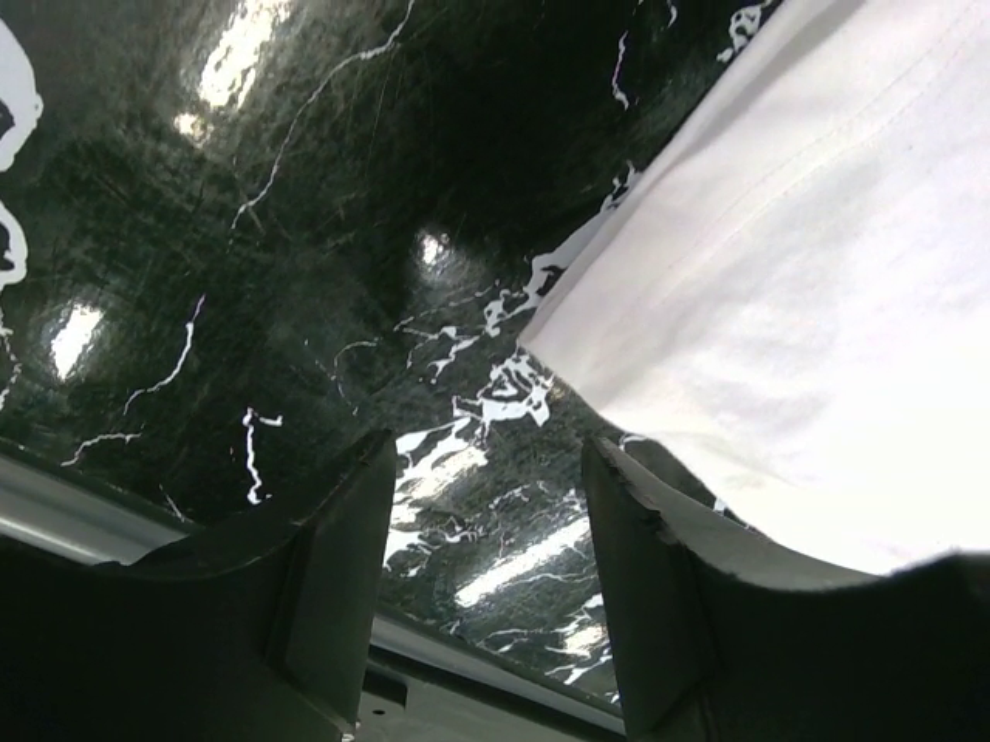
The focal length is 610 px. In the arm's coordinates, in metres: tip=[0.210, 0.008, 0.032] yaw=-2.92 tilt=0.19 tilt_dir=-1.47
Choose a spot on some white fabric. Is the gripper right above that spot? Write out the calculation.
White fabric: at (775, 316)
Spot straight below the gripper: (488, 386)
Offset right in the image ≈ 0.071 m
Offset up in the image ≈ 0.028 m
Image right, in the arm's axes = (cos(yaw), sin(yaw)) = (cos(-2.92), sin(-2.92)) = (-0.976, -0.220)
Image up, in the arm's axes = (-sin(yaw), cos(yaw)) = (0.220, -0.976)
Move = offset right · image right + offset up · image up = 0.071 · (-0.976, -0.220) + 0.028 · (0.220, -0.976) = (-0.063, -0.043) m
Goal = tip + move = (0.210, 0.008) + (-0.063, -0.043) = (0.147, -0.035) m
Length of the move = √((-0.063)² + (-0.043)²) = 0.076 m
Lined up (within 0.02 m)? 0.076 ≥ 0.02, so no
